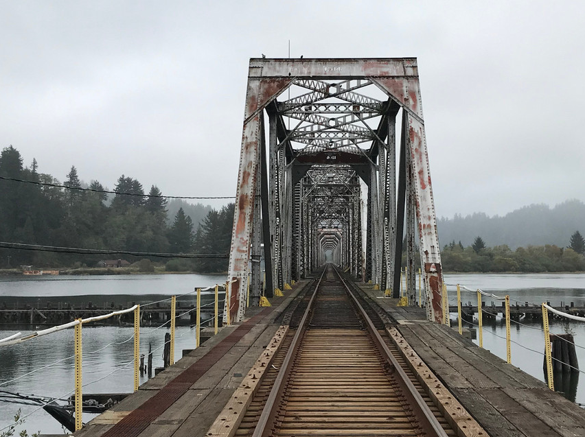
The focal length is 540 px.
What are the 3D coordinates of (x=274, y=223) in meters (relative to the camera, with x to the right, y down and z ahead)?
(-0.71, 0.18, 21.37)

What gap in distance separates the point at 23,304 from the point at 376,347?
4012cm

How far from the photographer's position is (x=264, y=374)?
7.16m

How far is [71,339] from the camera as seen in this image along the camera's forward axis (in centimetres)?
3517

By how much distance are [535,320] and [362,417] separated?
40.0m

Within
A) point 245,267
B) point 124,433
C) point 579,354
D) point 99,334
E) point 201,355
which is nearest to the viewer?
point 124,433

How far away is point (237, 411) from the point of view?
5302 millimetres

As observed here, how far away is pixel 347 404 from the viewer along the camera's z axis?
19.9 feet

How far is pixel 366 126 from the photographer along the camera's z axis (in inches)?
828

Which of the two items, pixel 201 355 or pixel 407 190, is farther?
pixel 407 190

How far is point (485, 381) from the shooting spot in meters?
6.55

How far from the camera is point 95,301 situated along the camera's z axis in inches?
2035

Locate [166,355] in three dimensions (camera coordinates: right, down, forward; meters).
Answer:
(-5.49, 5.96, 23.96)

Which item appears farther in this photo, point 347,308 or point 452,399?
point 347,308

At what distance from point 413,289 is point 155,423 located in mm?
13354

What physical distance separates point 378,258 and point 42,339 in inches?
877

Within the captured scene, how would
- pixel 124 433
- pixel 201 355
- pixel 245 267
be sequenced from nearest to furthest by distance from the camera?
1. pixel 124 433
2. pixel 201 355
3. pixel 245 267

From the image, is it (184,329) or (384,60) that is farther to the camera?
(184,329)

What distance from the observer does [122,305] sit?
141 ft

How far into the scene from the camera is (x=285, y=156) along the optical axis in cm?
2919

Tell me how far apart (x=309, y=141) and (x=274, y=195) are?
230 inches

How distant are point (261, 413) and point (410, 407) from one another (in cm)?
159

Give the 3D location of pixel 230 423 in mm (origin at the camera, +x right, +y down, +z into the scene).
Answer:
(-551, 1832, 4887)
